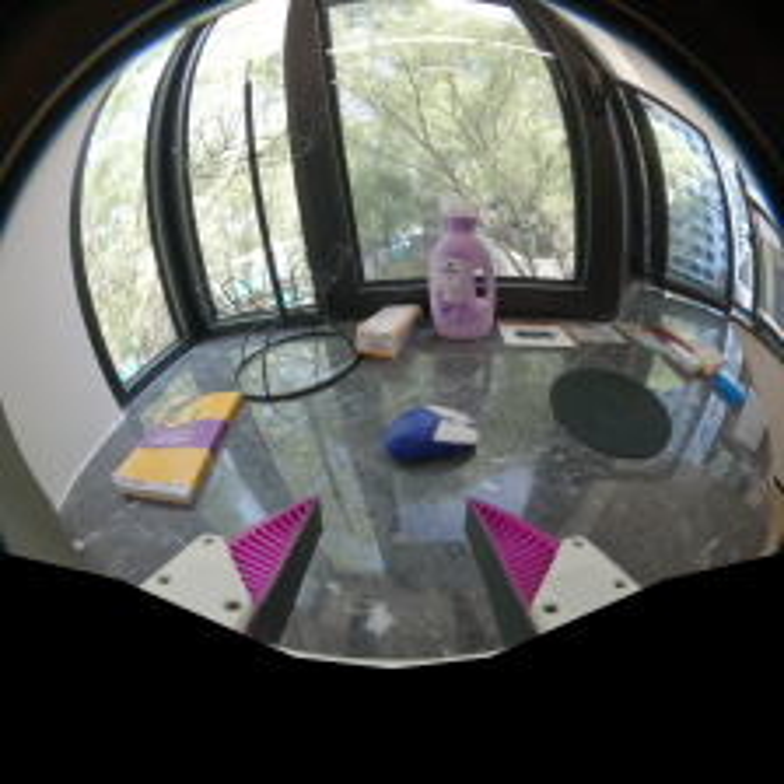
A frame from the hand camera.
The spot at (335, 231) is 231 millimeters above the counter.
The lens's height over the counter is 254 millimeters.
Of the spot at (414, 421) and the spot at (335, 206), the spot at (414, 421) is lower.
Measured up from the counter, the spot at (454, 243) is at 191 millimeters.
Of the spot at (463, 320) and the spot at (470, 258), the spot at (463, 320) is lower.
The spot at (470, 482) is 0 millimeters above the counter.
